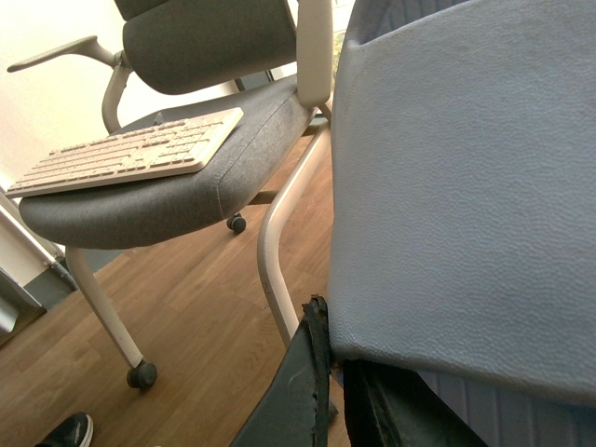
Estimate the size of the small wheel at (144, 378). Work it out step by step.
True span ≈ 5.5 cm
Edge pixels: (134, 368), (151, 385)
Span in the image = sqrt((151 - 134)^2 + (385 - 368)^2) = 24 px
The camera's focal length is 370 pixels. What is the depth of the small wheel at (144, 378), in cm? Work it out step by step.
Depth = focal length * true span / span in the image = 370 * 5.5 / 24 = 84.8 cm
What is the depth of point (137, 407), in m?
0.813
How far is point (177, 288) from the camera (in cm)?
116.2
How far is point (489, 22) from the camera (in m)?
0.067
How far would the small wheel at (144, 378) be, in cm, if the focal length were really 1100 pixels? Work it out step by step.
Depth = focal length * true span / span in the image = 1100 * 5.5 / 24 = 252.1 cm
